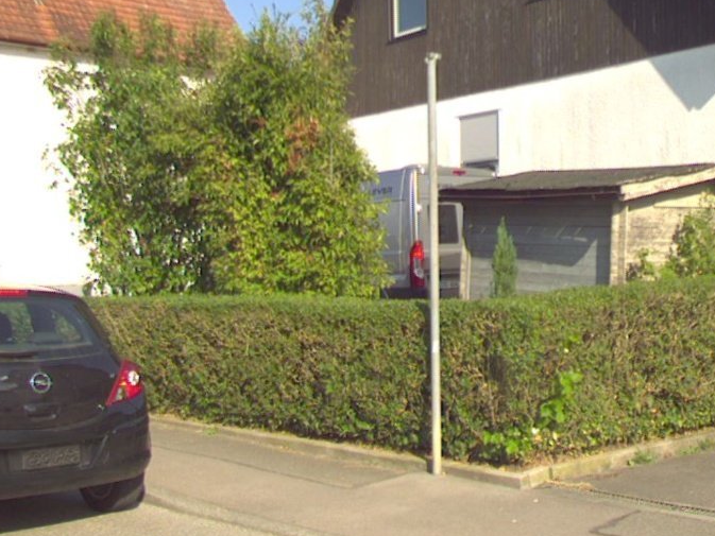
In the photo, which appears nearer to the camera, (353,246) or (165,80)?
(353,246)

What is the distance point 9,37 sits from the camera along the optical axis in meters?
25.5

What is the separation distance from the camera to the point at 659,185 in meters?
10.3

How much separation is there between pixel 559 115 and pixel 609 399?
29.1 ft

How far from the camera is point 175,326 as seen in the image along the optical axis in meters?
9.57

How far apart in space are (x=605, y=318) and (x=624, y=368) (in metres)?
0.45

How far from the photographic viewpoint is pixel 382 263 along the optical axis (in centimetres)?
997

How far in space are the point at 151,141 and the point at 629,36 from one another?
7112mm

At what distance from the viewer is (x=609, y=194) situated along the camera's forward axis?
1011 centimetres

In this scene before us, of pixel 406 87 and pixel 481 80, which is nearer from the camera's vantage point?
pixel 481 80

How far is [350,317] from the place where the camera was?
7.97 m

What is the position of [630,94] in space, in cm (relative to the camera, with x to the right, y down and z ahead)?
(377, -231, 1436)

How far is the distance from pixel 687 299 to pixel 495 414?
171 cm

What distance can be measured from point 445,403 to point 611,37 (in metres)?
8.59

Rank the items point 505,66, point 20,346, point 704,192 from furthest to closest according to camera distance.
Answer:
point 505,66 → point 704,192 → point 20,346

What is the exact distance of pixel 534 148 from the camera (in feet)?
52.7

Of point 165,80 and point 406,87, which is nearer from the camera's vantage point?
point 165,80

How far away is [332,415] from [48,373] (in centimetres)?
267

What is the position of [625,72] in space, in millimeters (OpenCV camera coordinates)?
(3719, -2628, 14470)

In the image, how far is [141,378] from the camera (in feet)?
22.1

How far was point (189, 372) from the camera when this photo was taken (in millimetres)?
9665

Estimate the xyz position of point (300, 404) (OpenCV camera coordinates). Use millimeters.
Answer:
(-448, 1057, 8468)

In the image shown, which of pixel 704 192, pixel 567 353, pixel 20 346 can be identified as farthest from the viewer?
pixel 704 192
